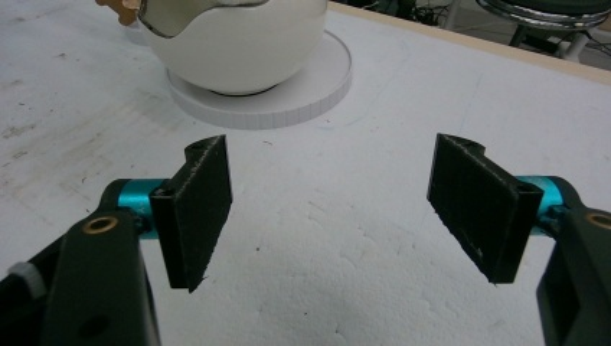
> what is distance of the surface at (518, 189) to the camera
7.5 cm
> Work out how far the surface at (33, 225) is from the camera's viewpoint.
18.2 cm
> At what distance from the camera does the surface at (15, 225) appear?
18.2 cm
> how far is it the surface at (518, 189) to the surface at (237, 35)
16.8 cm
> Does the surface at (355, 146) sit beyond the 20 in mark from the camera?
No
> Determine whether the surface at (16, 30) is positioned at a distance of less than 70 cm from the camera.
Yes
